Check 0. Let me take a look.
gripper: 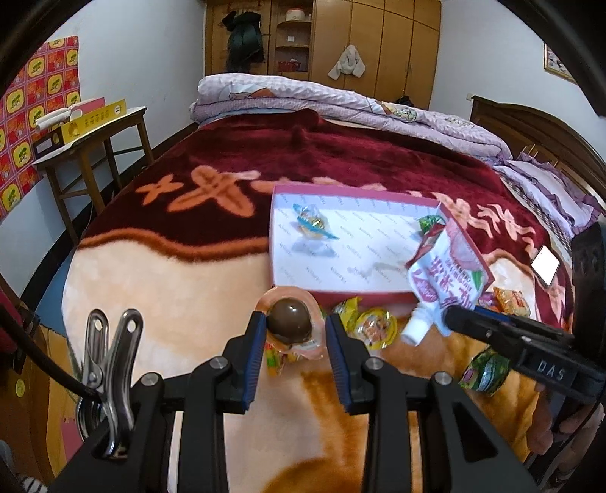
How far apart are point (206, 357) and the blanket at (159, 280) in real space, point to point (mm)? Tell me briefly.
Around 106 mm.
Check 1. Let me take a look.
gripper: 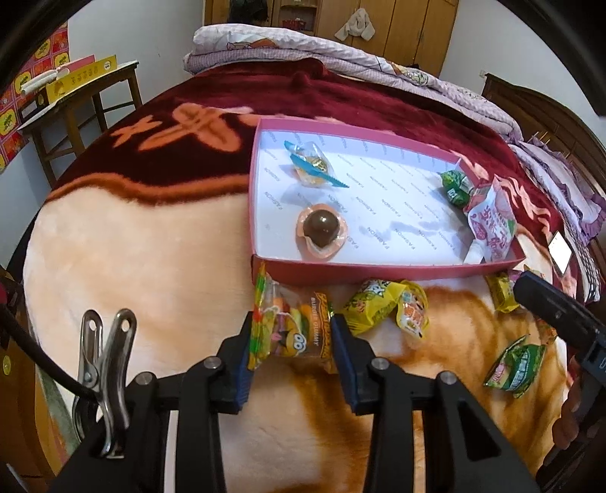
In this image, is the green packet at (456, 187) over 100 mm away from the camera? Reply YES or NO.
YES
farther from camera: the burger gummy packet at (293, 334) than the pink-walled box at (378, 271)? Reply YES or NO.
NO
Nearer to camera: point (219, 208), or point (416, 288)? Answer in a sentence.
Point (416, 288) is nearer the lens.
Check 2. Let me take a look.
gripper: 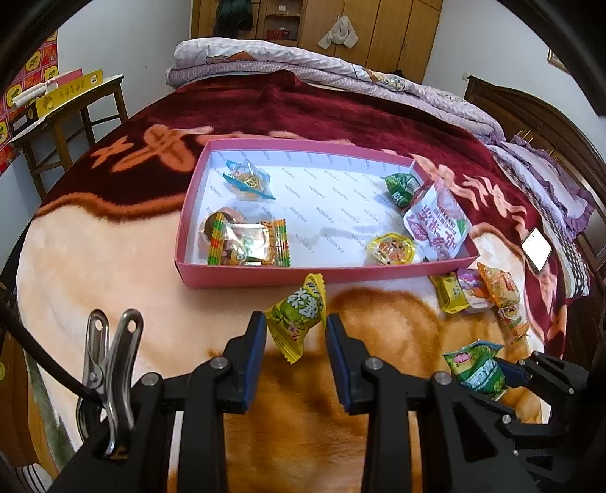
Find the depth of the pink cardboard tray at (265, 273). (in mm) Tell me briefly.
Maybe 149 mm.
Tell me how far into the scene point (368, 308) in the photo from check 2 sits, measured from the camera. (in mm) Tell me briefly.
173 mm or so.
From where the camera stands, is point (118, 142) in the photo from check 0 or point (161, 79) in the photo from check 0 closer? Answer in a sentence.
Point (118, 142) in the photo from check 0 is closer.
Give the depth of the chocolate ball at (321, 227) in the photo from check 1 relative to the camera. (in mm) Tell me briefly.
Around 158 mm.
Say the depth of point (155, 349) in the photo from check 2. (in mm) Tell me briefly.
Close to 129 mm.
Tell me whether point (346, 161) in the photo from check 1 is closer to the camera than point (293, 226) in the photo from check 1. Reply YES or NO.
NO
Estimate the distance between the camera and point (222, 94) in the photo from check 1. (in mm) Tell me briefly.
Around 345 mm.
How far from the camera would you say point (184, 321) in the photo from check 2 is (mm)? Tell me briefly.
About 145 mm.
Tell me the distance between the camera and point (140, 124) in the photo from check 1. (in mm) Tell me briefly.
Around 257 mm.
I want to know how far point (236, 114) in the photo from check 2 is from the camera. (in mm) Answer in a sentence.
I'd say 365 mm.
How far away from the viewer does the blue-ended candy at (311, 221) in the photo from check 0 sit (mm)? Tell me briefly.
Roughly 257 mm.
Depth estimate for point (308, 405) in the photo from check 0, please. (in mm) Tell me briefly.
152 mm.
